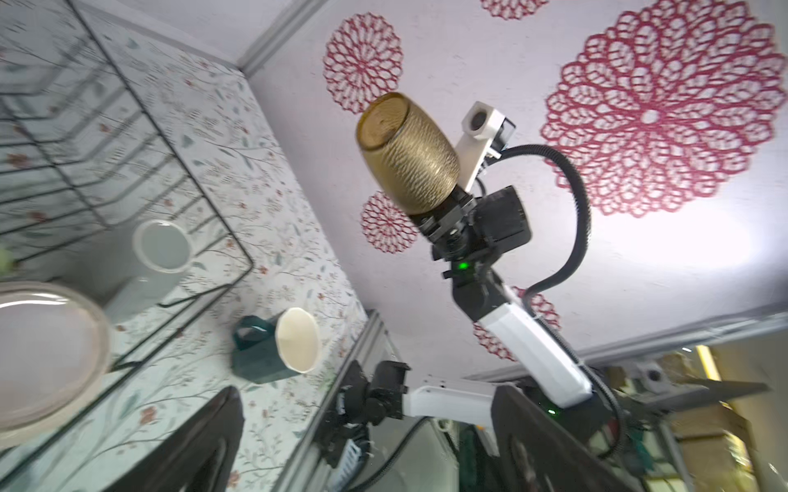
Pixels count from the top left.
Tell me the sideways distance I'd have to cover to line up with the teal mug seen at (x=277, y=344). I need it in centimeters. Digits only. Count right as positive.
-11.3
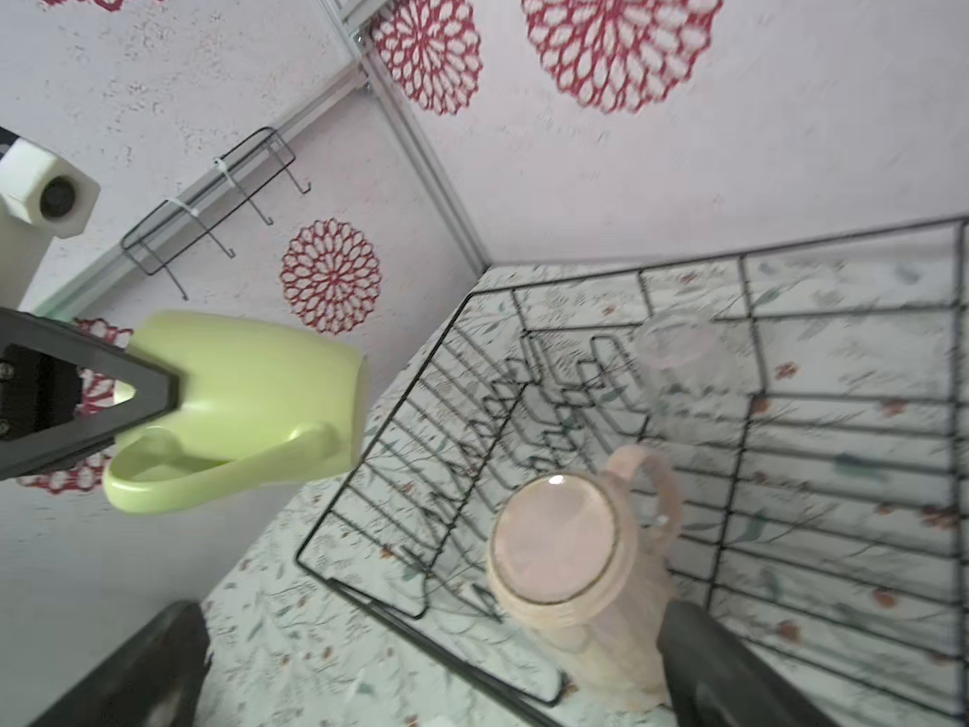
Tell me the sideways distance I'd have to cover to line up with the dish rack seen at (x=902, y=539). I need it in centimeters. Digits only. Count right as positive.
28.5
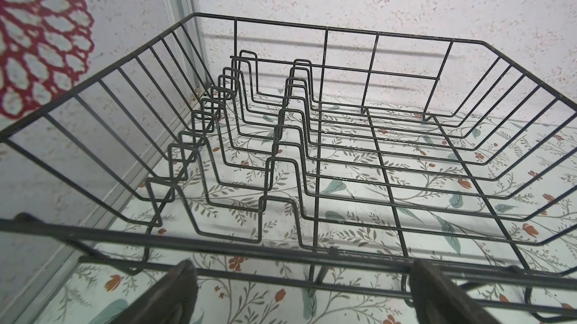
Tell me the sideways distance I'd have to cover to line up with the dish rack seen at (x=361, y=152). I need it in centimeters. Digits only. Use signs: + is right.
8.1
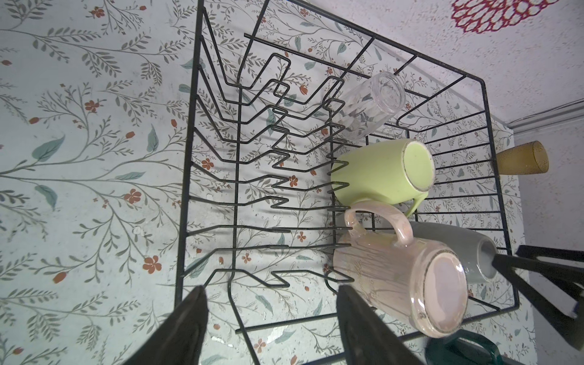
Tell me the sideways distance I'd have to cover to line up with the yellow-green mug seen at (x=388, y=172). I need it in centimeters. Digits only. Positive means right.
13.0
